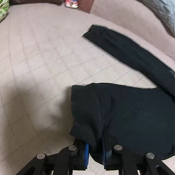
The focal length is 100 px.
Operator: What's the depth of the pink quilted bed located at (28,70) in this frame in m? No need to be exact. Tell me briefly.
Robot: It's roughly 0.18m from the lens.
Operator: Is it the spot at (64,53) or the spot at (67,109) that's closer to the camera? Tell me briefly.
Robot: The spot at (67,109) is nearer the lens.
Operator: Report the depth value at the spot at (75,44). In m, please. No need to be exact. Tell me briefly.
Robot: Depth: 0.25m.
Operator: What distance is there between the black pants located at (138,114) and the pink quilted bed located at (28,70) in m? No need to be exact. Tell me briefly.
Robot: About 0.24m.
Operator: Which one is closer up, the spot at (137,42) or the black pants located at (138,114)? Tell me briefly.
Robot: The black pants located at (138,114) is in front.
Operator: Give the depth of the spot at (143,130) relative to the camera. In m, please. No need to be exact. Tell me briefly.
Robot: Depth: 0.18m.
